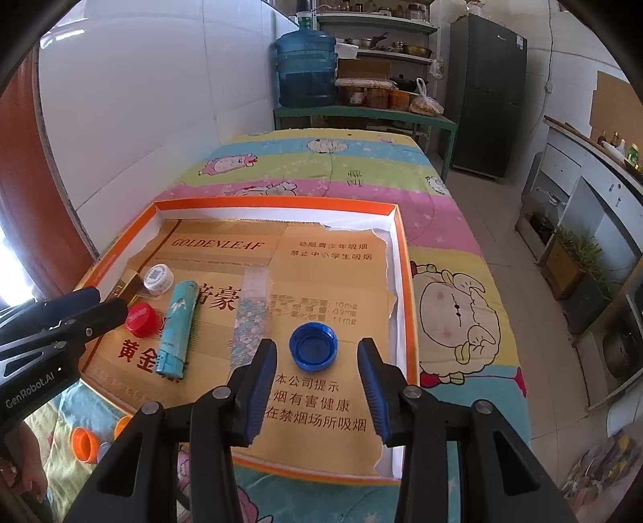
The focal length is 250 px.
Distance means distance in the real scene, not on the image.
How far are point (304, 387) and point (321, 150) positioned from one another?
1.453ft

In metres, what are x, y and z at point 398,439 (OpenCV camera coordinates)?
(0.025, 0.049, 0.063)

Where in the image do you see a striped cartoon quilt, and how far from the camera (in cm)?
(340,169), 37.0 cm

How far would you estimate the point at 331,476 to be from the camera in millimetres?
89

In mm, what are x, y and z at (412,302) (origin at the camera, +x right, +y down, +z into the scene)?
(59, 13, 147)

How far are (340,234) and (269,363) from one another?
0.167 metres

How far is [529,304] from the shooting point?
0.788 m

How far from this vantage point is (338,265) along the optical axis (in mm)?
211

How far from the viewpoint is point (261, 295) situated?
16.6cm

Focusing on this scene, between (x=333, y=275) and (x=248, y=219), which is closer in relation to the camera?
(x=333, y=275)

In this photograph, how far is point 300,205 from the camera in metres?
0.243

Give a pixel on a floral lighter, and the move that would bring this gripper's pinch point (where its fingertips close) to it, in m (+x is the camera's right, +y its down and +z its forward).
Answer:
(252, 318), offset (-0.044, -0.013, 0.025)

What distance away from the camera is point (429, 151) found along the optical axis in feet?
6.365

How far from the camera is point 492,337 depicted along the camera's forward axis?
16.0cm

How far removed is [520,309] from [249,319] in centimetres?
109.6

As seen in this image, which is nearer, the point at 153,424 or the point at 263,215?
the point at 153,424

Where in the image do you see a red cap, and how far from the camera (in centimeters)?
(140, 318), 16.3 centimeters

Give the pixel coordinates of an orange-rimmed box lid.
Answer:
[406, 298]

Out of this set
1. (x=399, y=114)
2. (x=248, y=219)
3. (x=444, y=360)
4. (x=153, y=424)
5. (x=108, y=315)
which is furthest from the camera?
(x=399, y=114)

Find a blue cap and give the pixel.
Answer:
(313,345)

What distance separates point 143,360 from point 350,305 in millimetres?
170

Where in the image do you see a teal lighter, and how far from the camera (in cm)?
[177,321], 16.1 cm

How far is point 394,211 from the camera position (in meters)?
0.226
